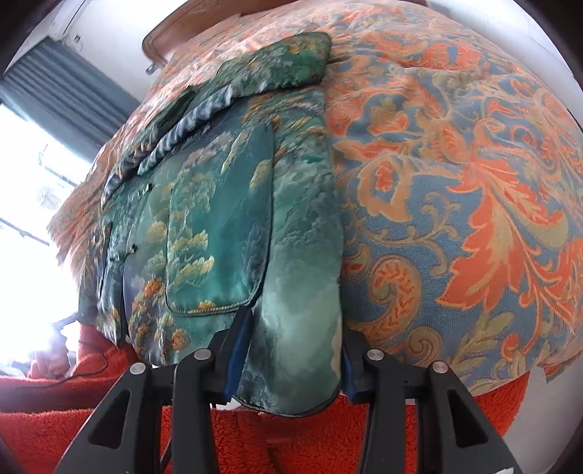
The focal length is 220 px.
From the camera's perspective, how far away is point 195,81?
489 millimetres

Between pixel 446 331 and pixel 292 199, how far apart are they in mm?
110

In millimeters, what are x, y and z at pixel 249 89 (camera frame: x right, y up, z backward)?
(-46, 196, -218)

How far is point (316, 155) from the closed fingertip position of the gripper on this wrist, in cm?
9.7

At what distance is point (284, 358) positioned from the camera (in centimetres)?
8.6

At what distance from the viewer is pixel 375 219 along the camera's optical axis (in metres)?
0.123

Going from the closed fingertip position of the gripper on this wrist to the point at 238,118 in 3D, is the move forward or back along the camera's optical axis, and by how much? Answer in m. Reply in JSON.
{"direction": "forward", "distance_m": 0.077}

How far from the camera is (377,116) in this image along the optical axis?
0.154 meters

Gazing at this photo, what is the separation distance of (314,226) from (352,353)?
6.2 cm

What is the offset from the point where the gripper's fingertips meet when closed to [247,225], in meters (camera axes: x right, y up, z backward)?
(-0.025, 0.052, -0.005)

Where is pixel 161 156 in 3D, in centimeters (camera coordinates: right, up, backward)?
(-19.6, 14.7, -28.5)

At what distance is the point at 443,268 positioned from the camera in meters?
0.098

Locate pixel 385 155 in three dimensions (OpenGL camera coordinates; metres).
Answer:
(0.070, 0.068, -0.138)

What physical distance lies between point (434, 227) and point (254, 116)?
186mm

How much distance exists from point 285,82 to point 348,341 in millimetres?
264

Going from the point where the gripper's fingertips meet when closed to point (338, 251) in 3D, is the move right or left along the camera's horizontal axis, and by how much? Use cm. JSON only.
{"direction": "right", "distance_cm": 2.2}

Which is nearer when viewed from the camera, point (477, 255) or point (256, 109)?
point (477, 255)

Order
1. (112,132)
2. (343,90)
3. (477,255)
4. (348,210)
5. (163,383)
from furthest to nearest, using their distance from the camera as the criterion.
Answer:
(112,132) → (343,90) → (348,210) → (477,255) → (163,383)

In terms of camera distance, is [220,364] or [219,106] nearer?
[220,364]

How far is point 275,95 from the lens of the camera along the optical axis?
209 millimetres

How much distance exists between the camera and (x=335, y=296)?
0.297 ft

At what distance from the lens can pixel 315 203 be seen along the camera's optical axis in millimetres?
114

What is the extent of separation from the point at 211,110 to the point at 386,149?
0.226 m

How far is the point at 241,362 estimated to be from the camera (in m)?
0.084

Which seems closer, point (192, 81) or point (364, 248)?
point (364, 248)

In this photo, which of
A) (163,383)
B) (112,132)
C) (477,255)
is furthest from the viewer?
(112,132)

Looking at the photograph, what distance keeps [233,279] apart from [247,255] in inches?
0.63
